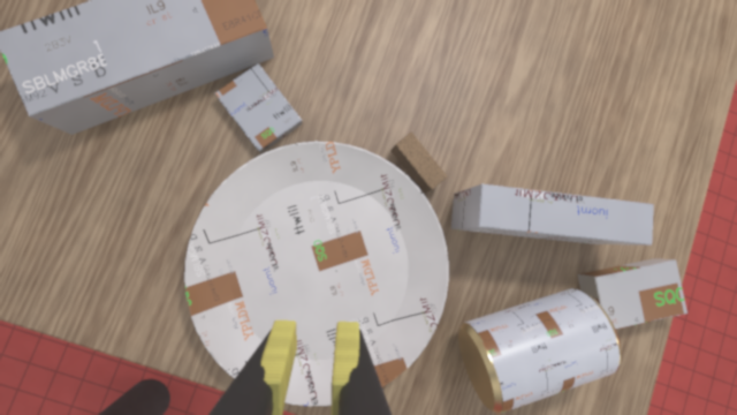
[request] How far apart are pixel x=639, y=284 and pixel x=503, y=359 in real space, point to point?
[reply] approximately 6.5 inches
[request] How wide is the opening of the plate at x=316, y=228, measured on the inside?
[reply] approximately 8.6 inches
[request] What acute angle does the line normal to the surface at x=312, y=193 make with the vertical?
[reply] approximately 0°
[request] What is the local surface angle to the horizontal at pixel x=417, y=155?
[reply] approximately 0°
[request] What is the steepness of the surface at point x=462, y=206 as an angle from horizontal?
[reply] approximately 90°
